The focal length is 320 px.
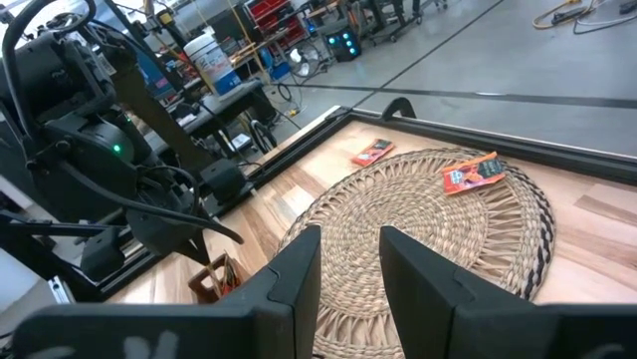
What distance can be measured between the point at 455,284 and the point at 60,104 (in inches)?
13.32

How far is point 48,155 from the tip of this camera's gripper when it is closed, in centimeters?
24.2

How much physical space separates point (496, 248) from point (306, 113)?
3921 mm

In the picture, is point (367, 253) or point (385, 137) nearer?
point (367, 253)

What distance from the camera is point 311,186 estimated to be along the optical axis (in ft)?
2.17

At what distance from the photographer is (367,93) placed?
368.2cm

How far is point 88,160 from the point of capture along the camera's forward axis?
244 mm

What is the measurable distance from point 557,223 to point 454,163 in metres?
0.18

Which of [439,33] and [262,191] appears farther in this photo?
[439,33]

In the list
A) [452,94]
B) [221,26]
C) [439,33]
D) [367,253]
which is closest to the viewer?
[367,253]

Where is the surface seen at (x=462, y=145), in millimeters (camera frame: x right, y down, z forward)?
(230, -60, 524)

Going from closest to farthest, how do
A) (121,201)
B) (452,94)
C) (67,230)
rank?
(121,201)
(67,230)
(452,94)

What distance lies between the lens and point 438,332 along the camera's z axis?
65 millimetres

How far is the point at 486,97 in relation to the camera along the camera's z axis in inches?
98.54

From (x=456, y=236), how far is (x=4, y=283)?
4.36 m

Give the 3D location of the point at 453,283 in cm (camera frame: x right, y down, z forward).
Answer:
(2.8, 2.1, 6.7)

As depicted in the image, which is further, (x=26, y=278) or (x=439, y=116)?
(x=26, y=278)

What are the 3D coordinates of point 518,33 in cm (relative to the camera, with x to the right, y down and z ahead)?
(194.8, -146.4, 316.2)

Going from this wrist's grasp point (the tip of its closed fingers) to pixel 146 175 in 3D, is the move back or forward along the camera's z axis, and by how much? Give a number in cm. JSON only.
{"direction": "forward", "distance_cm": 20.4}

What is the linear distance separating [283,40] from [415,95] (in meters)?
3.13

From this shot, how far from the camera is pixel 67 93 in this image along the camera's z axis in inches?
10.83

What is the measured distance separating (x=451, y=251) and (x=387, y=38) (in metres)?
5.20

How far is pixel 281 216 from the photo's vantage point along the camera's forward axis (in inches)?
24.62

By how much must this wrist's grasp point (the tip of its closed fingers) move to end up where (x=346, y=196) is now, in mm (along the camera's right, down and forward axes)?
(35, 7, 456)

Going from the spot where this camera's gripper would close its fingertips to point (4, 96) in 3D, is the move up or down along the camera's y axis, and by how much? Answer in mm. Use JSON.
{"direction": "up", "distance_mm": 89}

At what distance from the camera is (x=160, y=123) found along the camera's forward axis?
0.59 m

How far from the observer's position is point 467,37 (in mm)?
3706
